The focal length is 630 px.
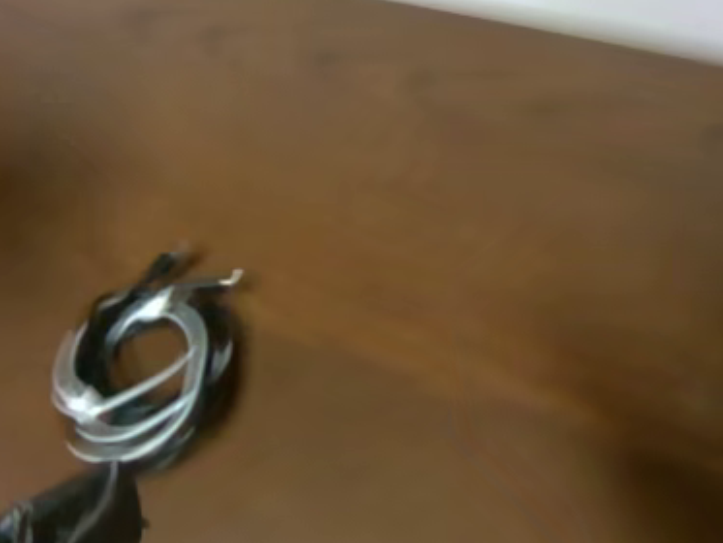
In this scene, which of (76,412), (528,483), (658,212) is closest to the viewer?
(528,483)

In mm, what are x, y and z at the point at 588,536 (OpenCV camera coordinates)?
(119, 139, 312)

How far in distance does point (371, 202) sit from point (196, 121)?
175 mm

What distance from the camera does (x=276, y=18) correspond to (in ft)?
1.968

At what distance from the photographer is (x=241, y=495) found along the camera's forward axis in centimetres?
35.8

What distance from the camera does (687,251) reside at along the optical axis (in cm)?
39.5

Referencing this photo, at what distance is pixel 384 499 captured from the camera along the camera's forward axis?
342 millimetres

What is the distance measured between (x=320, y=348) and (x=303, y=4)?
1.190ft

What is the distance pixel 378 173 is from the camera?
47.4cm

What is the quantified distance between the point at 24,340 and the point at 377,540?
0.889 feet

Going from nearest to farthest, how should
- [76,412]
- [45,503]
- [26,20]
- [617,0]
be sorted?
[45,503]
[76,412]
[617,0]
[26,20]

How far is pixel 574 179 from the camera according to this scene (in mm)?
443

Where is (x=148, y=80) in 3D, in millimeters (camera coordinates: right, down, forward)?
(-181, -165, 574)

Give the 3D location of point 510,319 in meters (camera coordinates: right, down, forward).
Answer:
(0.095, 0.030, 0.390)

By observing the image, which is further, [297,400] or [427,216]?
[427,216]

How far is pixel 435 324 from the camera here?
1.299 feet

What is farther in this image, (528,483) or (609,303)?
(609,303)

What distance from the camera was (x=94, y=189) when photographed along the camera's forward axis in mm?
510

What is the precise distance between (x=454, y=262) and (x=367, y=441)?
13.2 cm

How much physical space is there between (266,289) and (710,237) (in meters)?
0.301

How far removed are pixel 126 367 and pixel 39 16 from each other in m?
0.419

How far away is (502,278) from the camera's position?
40.7cm

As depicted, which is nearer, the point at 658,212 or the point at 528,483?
the point at 528,483
